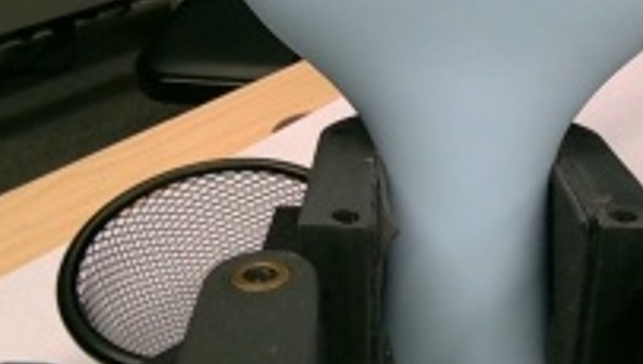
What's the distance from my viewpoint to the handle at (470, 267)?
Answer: 9.3 cm
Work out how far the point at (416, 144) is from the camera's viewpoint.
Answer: 9.4 cm
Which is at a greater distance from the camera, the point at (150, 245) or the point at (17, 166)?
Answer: the point at (17, 166)
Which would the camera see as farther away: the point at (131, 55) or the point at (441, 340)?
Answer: the point at (131, 55)
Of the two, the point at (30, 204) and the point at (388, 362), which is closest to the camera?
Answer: the point at (388, 362)
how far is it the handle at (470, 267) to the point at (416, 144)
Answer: 1.8 cm
